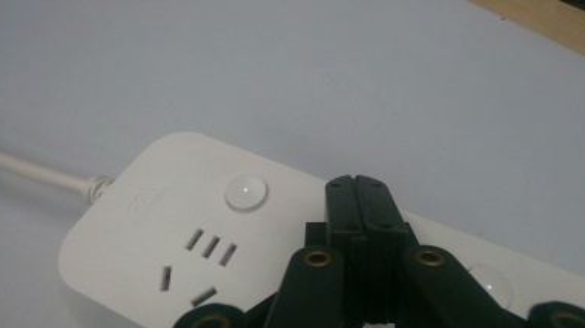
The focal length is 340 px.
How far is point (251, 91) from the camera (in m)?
0.187
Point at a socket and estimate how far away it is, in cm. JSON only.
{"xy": [195, 264], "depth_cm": 10.1}
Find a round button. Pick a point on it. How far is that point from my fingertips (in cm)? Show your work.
Where the fingertips would meet: pixel (343, 203), depth ≈ 11.2 cm
Round button: pixel (246, 192), depth ≈ 11.3 cm
Ahead = object depth - fingertip depth = 11.3 - 11.2 = 0.1 cm
Right of the fingertips ≈ -3.3 cm
Down from the fingertips ≈ -0.4 cm
Straight-line distance = √(ahead² + right² + down²) = √(0.1² + (-3.3)² + (-0.4)²) = 3.3 cm
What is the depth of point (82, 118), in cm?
17.4
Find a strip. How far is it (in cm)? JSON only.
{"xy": [169, 238], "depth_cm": 10.6}
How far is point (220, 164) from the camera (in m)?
0.121
